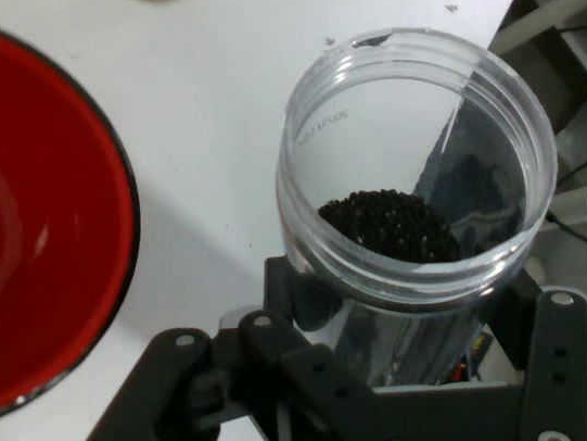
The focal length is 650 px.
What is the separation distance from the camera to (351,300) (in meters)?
0.160

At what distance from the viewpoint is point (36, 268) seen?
0.282 metres

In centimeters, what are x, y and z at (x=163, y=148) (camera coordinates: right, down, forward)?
(-6.9, -3.8, 34.4)

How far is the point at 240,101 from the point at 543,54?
1.269 metres

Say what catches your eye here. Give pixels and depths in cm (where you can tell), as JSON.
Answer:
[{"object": "jar", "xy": [409, 218]}, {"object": "red bowl", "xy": [9, 218], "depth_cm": 28.6}]

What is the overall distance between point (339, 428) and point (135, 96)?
10.82 inches

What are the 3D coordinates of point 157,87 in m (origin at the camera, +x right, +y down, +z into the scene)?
(-0.073, -0.071, 0.349)

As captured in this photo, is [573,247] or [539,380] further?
[573,247]

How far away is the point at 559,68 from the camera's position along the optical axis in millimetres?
1481

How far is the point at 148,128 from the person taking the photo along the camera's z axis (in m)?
0.341

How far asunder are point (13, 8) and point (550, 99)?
134.1cm

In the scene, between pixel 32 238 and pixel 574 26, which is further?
pixel 574 26

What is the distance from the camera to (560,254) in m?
1.333

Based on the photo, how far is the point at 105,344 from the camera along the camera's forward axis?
310 millimetres

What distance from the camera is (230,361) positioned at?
0.459ft

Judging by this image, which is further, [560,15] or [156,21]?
[560,15]

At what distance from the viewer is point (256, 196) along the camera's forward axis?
0.369 m
